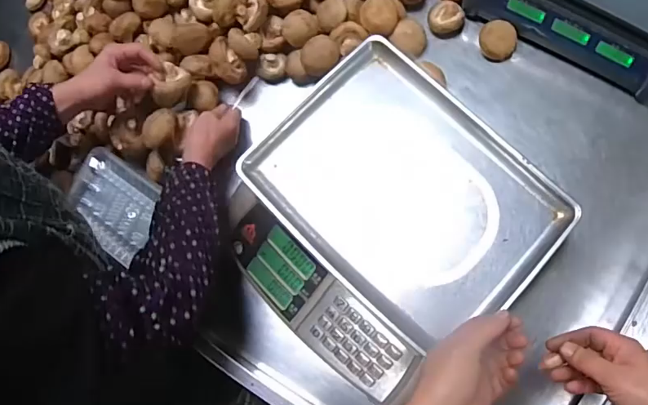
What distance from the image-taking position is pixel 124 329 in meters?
0.405

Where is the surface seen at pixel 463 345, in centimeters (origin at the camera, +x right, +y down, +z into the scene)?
(10.8, 11.9, 38.7)

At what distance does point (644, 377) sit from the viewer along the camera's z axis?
35.3 centimetres

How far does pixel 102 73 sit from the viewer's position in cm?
59.7

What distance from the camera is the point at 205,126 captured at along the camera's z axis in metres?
0.641

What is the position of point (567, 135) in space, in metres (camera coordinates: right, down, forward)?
(0.350, -0.095, 0.656)

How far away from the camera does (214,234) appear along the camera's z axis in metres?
0.584

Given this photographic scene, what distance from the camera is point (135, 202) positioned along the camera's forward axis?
2.190 ft

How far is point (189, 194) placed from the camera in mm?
587

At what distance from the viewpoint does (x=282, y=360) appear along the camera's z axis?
2.224 ft

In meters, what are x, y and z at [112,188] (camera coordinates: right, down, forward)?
(-0.310, -0.012, 0.677)

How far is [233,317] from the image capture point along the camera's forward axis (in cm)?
70.4
